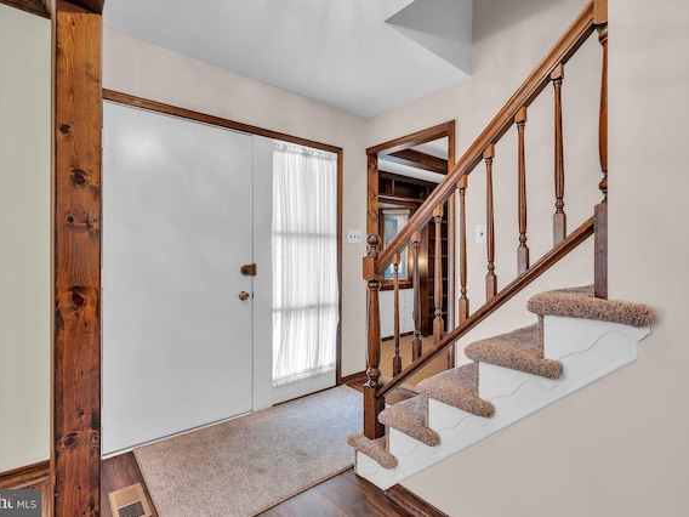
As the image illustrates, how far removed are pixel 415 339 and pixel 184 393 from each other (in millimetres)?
1518

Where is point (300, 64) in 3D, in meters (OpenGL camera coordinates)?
(-0.29, 1.28, -2.43)

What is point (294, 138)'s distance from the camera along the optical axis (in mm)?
2841

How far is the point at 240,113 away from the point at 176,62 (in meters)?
0.48

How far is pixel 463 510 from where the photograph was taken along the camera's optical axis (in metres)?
1.48

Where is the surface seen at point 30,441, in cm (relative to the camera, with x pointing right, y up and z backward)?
(-162, -95, -191)

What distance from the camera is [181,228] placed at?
2.33 m

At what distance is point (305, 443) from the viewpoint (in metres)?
2.23

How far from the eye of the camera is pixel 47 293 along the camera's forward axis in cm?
192

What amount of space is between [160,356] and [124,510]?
81cm

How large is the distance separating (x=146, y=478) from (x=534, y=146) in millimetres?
2912

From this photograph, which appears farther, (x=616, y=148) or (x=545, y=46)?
(x=545, y=46)

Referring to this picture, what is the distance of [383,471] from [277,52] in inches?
96.4

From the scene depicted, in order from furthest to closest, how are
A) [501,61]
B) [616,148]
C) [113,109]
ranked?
[501,61]
[113,109]
[616,148]

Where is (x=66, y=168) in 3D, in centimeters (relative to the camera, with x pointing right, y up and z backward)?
(-89, 29, -117)

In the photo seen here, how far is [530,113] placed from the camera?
2.34 m

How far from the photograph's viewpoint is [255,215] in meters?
2.63

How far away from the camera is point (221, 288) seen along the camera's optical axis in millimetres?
2505

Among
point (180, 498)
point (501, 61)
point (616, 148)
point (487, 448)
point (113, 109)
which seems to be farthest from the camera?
point (501, 61)

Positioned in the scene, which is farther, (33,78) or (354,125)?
(354,125)

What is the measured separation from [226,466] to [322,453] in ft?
1.74

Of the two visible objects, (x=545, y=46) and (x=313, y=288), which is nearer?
(x=545, y=46)

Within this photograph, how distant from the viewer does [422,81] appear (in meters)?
2.67
